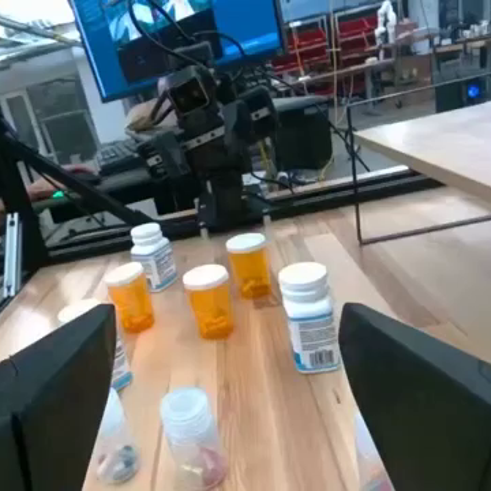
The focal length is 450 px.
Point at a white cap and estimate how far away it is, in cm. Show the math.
Position in the image: (206, 277)
Endpoints: (183, 277), (228, 277)
Size in pixels = 228 - 183 = 45 px
Physical size ~ 4.5 cm
Depth = focal length * physical size / size in pixels = 450 * 4.5 / 45 = 45.0 cm
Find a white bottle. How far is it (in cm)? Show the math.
Position in the image: (303, 284)
Endpoints: (300, 264), (319, 371)
Size in pixels = sqrt((319 - 300)**2 + (371 - 264)**2) = 109 px
Physical size ~ 8.9 cm
Depth = focal length * physical size / size in pixels = 450 * 8.9 / 109 = 36.7 cm
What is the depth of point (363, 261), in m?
0.536
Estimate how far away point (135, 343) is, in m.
0.482
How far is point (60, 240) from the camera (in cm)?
89.0
